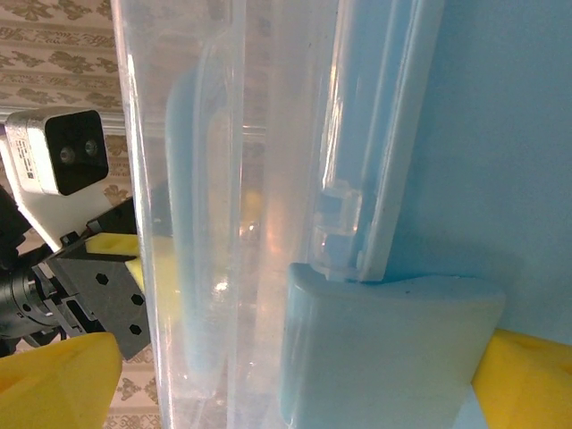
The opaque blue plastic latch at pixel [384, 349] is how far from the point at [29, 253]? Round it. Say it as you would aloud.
twenty-five centimetres
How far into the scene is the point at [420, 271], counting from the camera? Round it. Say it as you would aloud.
eight centimetres
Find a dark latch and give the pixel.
not in the image
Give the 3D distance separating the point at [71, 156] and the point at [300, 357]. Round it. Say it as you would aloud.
seventeen centimetres
